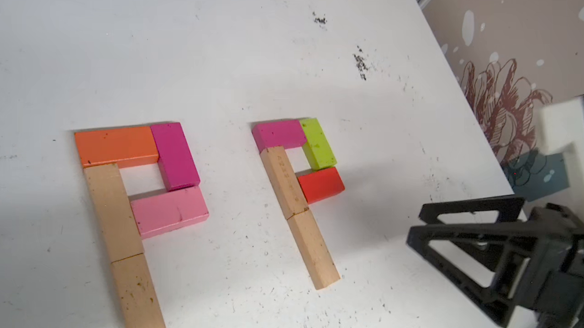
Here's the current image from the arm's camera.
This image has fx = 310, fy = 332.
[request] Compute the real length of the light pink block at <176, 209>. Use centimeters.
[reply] 5.9 centimeters, roughly.
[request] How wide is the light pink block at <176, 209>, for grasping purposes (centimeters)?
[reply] roughly 3.1 centimeters
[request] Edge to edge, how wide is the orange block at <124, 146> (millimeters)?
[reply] The orange block at <124, 146>: about 32 millimeters.
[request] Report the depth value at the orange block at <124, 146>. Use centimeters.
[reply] Maybe 26.2 centimeters.
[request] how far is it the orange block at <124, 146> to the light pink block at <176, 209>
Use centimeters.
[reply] approx 6.6 centimeters
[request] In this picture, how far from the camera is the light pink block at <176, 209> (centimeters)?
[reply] Estimated at 26.4 centimeters.
